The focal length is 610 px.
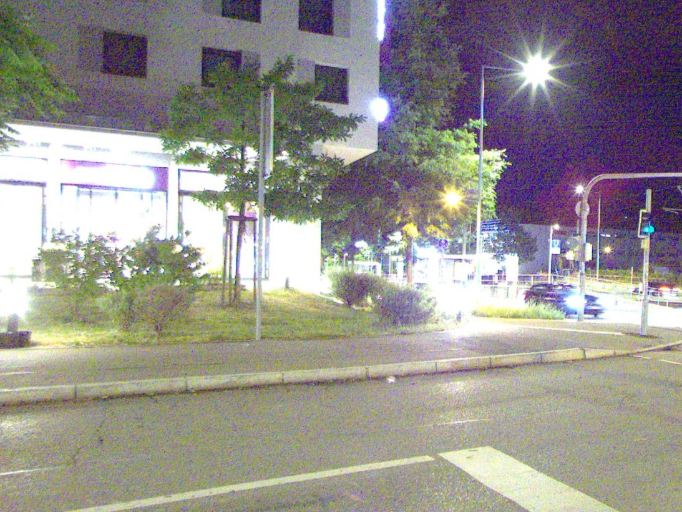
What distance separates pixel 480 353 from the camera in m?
8.96

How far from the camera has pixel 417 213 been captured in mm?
31233

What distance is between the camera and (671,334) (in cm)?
1299

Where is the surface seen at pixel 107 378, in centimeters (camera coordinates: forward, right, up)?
(690, -238, -123)

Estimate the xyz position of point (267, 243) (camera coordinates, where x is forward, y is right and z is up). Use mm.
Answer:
(21644, -2382, 383)

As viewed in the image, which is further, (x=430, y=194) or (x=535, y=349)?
(x=430, y=194)

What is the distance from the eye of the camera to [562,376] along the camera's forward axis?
7.83 metres

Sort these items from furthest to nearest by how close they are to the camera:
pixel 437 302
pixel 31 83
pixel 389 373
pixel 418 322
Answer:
pixel 437 302
pixel 418 322
pixel 31 83
pixel 389 373

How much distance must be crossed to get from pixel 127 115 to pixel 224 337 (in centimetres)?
1004

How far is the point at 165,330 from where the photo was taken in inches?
397

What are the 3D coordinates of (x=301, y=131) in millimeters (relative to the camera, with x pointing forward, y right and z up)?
(14892, -878, 2811)

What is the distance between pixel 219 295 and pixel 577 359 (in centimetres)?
903

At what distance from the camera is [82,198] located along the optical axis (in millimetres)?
20475

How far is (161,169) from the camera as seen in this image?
20.7 m

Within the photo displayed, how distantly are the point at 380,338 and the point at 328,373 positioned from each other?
2338 millimetres

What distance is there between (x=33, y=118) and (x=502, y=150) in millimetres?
22239

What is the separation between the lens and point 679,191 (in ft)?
113

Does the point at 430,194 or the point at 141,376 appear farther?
the point at 430,194

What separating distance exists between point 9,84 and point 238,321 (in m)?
4.90

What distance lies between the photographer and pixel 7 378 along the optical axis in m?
6.94

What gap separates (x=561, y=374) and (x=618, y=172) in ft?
53.1

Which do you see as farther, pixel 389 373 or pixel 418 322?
pixel 418 322

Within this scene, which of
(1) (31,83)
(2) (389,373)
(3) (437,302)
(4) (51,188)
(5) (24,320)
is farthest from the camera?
(4) (51,188)
